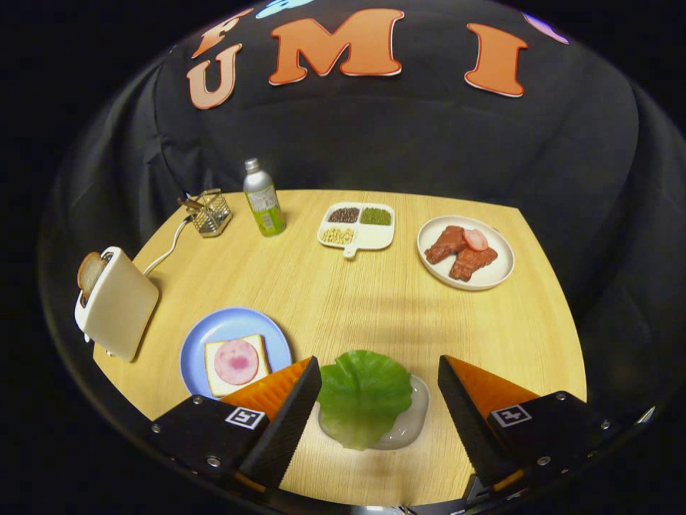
The camera is separated from the green leaf at column 364, row 395 by 242 millimetres.
The surface at column 301, row 117 appears at a camera distance of 561 millimetres.
Measured point to point, the surface at column 391, row 122 and the green leaf at column 364, row 395 are 655 millimetres apart.
In camera coordinates, the surface at column 231, row 317 has a depth of 364 millimetres.
The estimated depth of the surface at column 296, row 192 from the camera is 711 millimetres.
The estimated depth of the surface at column 374, row 321 from the camera is 357 millimetres.
